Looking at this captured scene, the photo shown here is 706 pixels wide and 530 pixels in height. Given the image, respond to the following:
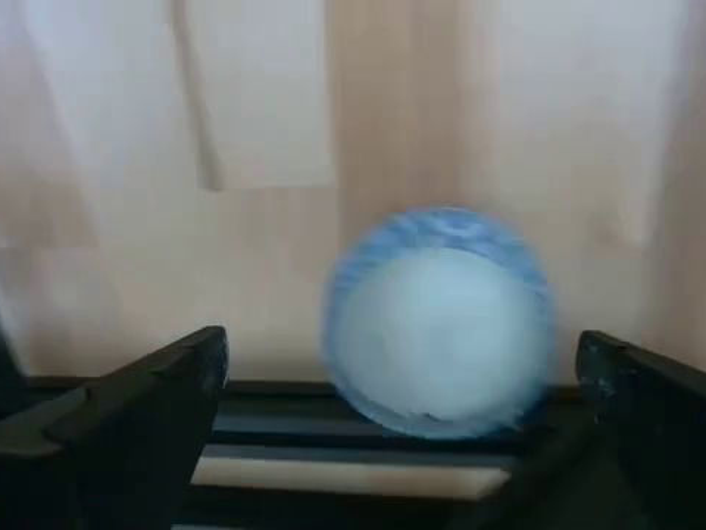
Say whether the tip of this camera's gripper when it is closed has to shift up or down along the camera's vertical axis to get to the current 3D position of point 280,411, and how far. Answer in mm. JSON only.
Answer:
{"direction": "down", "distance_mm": 33}

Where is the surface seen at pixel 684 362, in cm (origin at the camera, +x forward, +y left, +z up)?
(15.4, -10.9, -3.2)

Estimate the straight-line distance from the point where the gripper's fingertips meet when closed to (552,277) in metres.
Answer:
0.068

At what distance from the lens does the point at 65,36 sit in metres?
0.145

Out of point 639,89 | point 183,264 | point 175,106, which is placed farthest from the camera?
point 183,264

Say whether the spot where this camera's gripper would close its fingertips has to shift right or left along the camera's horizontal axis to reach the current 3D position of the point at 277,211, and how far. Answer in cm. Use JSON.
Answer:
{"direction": "left", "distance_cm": 3.7}

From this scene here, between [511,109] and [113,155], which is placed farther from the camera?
[113,155]

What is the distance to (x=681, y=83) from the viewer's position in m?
0.123

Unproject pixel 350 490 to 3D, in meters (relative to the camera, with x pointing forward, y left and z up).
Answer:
(0.193, 0.001, -0.091)

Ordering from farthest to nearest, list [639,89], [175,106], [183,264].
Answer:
1. [183,264]
2. [175,106]
3. [639,89]

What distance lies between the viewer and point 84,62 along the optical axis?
0.485 feet

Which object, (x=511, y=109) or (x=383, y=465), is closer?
(x=511, y=109)

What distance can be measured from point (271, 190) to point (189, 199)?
0.029 metres

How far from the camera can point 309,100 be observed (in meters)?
0.141

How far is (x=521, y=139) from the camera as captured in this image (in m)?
0.135

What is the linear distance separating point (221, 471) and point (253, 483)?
0.047 feet

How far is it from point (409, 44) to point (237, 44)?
4.9 cm

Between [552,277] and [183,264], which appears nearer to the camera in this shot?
[552,277]

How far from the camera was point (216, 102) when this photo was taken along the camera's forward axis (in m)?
0.146

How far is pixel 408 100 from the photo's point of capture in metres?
0.137

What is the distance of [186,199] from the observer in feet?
0.527

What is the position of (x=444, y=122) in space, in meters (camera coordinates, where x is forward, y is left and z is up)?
(0.138, -0.027, 0.041)

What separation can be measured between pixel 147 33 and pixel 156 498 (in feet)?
0.415

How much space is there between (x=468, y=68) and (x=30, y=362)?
210 mm

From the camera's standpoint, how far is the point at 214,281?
17.3 cm

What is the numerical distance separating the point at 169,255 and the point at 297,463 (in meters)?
0.095

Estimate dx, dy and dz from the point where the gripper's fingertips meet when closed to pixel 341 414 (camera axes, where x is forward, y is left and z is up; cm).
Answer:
(5.8, 1.6, -3.3)
